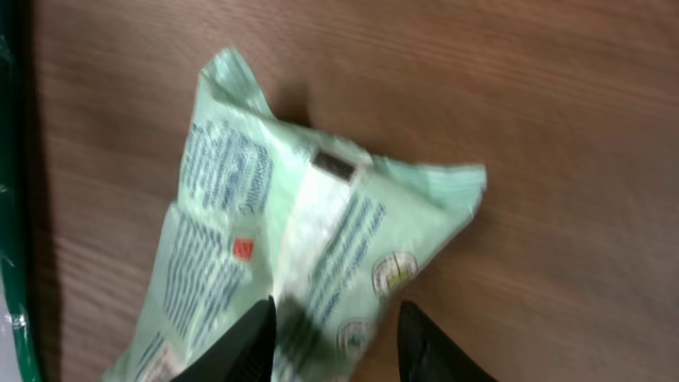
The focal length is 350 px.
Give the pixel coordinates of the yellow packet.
I can't spot any yellow packet.
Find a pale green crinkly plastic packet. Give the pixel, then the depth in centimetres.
x=308, y=212, 9.3 centimeters
